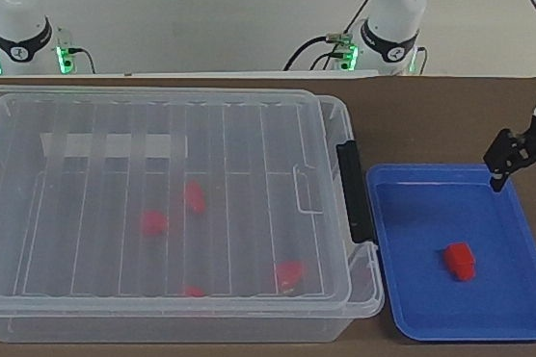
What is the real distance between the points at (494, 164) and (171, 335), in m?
0.526
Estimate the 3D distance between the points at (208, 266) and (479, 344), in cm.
45.4
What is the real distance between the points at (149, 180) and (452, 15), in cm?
147.4
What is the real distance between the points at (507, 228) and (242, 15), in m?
1.144
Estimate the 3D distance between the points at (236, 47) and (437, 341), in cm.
133.3
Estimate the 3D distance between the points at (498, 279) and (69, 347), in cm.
70.2
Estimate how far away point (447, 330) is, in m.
0.910
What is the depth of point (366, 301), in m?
0.775
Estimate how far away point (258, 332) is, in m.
0.920
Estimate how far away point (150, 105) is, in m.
0.961
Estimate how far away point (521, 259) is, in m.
0.991
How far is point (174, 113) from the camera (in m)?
0.953
